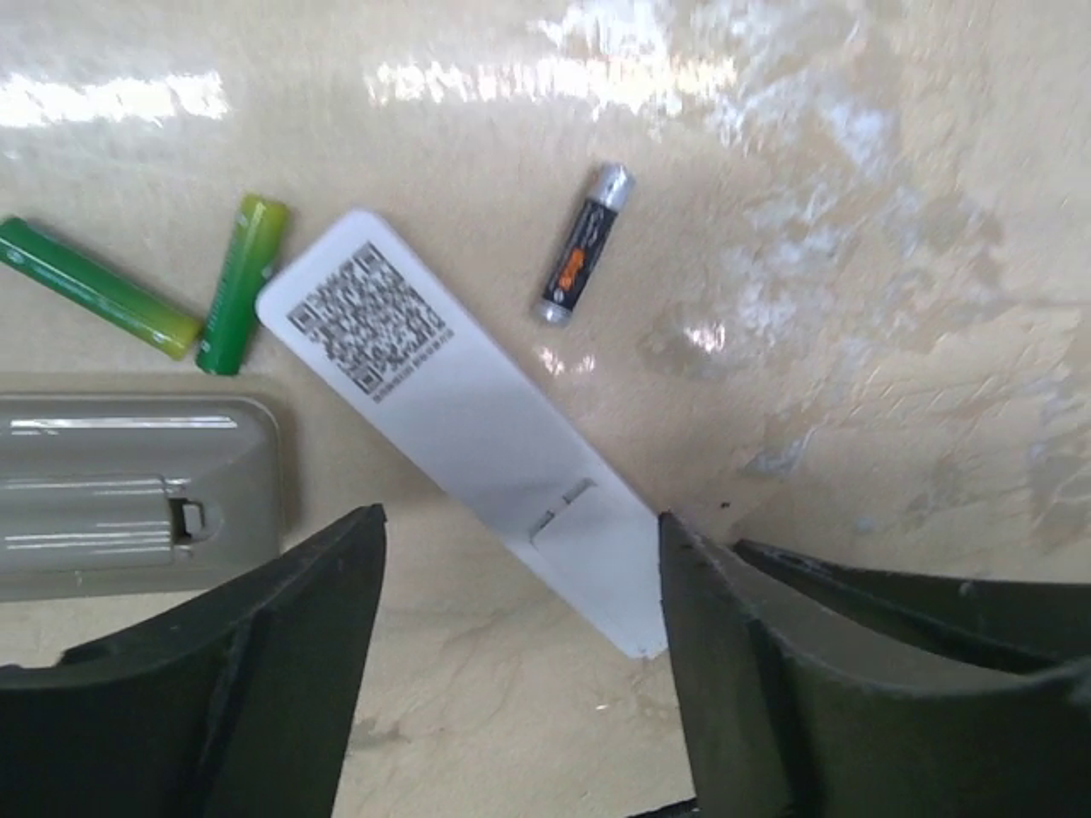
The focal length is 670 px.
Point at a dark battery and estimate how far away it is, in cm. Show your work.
Pixel: (616, 183)
Edge pixels: (549, 320), (622, 166)
Size in the image = √((622 − 549)² + (320 − 166)²) = 170 px
True size ≈ 4.3 cm
Depth = focal length × true size / size in the image = 670 × 4.3 / 170 = 16.9 cm
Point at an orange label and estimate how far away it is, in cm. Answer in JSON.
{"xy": [573, 264], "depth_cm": 17.1}
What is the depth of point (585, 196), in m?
0.175
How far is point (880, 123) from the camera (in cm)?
18.9
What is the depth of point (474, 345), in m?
0.159
